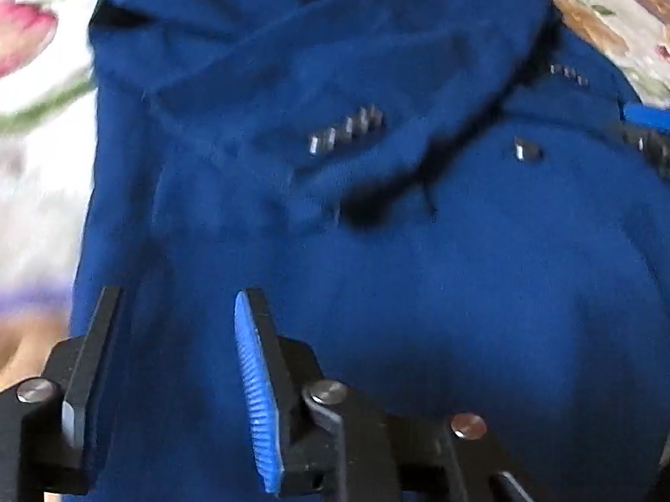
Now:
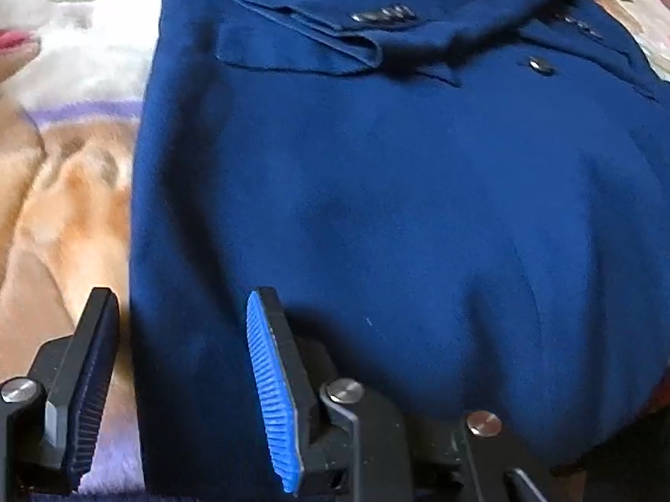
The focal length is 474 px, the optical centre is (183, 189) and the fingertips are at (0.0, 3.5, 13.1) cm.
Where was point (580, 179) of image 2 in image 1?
[566, 327]
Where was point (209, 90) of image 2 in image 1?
[144, 277]
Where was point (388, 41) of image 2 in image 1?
[351, 175]
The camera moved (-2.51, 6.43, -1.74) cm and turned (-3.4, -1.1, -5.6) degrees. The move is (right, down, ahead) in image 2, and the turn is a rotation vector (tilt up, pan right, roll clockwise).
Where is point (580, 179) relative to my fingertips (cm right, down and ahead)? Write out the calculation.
Same point in image 1: (566, 327)
Lens distortion: too large to triangulate
Estimated depth ≈ 14.9 cm
Right of the camera ≈ 17.0 cm
Down from the camera ≈ -0.4 cm
Offset = (right, down, depth) - fingertips = (17.0, -0.4, 14.9) - (0.0, 3.5, 13.1) = (17.0, -3.9, 1.8) cm
Between the fingers? no
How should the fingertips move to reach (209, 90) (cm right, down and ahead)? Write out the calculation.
Same point in image 1: (144, 277)
Lens distortion: small
With the camera's turn undone = (144, 277) rotated by (3.4, 1.1, 5.6) degrees = (146, 244)
Parallax in y = 244 - 90 = 154 px
Pixels from centre = 244 - 189 = 55 px
Depth = (focal length · move down - pixels from centre · move ahead) / parallax = (474 · 6.43 - 55 · (-1.74)) / 154 = (3047.82 - (-95.7)) / 154 = 3143.52 / 154 = 20.4 cm
Right of the camera = (x - centre x) · depth / focal length = (209 - 183) · 20.4 / 474 = 1.1 cm
Down from the camera = (y - centre y) · depth / focal length = (90 - 189) · 20.4 / 474 = -4.3 cm
Offset = (right, down, depth) - fingertips = (1.1, -4.3, 20.4) - (0.0, 3.5, 13.1) = (1.1, -7.8, 7.3) cm
Between the fingers? no
